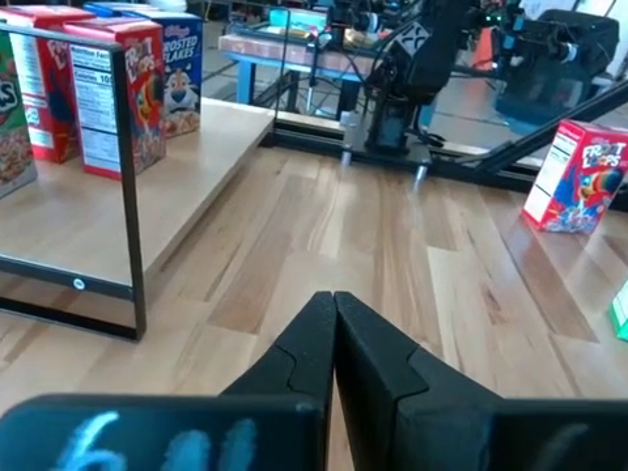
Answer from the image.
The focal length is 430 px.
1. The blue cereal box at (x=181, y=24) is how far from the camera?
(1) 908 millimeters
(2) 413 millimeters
2
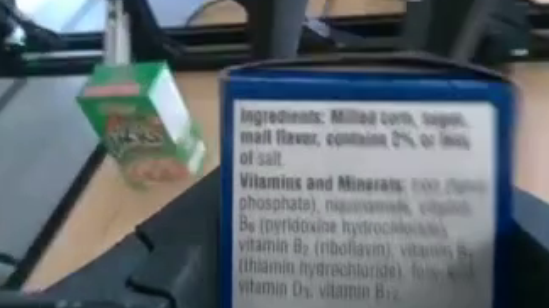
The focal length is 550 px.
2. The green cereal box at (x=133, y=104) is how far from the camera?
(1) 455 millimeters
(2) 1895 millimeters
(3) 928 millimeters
1
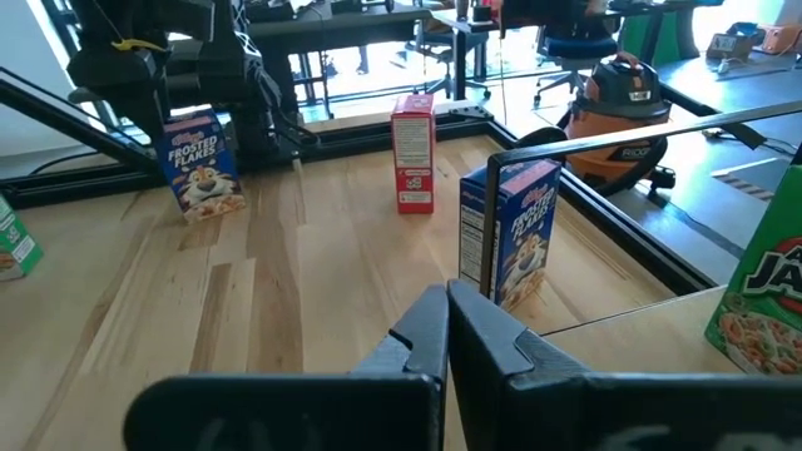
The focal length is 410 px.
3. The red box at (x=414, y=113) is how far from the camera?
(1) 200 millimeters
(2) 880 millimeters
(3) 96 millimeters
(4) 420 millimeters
4
